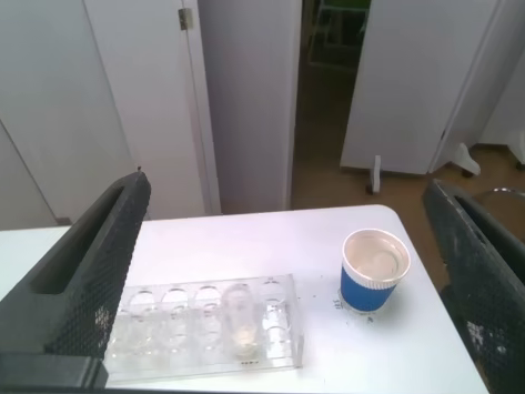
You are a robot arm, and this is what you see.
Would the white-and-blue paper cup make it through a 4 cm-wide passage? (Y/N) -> N
